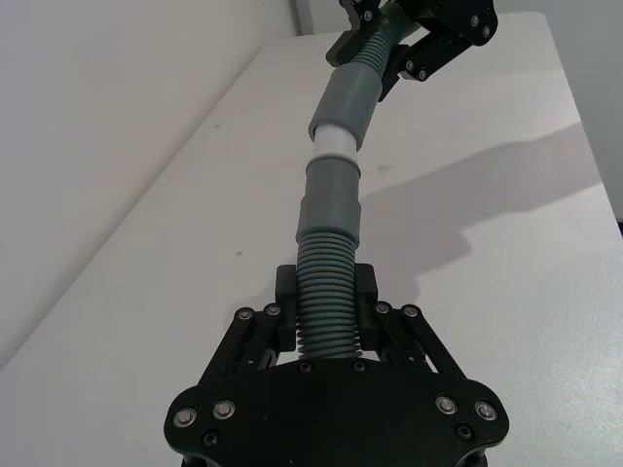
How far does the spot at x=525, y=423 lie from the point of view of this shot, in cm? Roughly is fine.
It's 25 centimeters away.
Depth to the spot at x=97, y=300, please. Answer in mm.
I'd say 388 millimeters.
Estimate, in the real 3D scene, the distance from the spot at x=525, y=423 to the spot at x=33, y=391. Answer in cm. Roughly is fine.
Approximately 39 centimeters.
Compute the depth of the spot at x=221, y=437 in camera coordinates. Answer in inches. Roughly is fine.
The camera is 4 inches from the spot at x=221, y=437.
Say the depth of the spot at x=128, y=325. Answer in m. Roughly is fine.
The depth is 0.36 meters.
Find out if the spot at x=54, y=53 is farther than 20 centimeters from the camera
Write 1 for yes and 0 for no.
1
